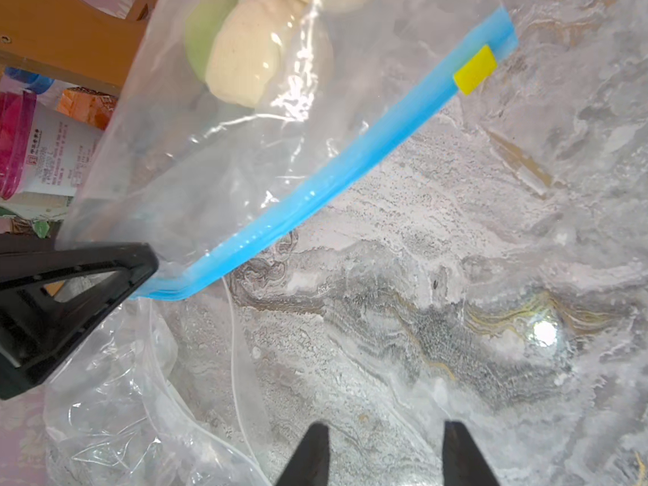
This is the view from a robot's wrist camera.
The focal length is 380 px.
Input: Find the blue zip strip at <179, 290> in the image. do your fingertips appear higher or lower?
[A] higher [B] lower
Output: [B]
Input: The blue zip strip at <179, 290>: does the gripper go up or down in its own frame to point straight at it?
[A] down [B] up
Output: [A]
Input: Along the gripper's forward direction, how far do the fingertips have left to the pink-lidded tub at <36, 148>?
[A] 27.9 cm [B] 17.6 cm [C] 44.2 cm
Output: [A]
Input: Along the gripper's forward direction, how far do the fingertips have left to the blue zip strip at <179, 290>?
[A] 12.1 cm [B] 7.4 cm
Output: [A]
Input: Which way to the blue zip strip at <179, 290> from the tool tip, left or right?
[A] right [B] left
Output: [B]
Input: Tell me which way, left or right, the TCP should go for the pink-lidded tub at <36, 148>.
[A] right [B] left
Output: [B]
